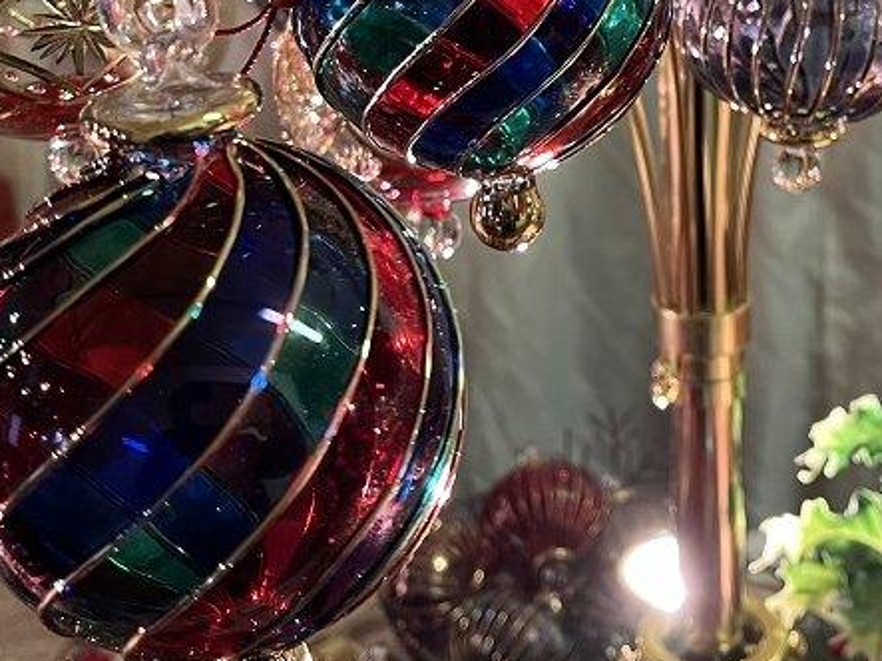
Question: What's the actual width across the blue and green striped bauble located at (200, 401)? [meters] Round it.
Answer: 0.08 m.

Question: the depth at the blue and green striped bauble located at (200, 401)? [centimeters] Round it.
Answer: 31 cm.

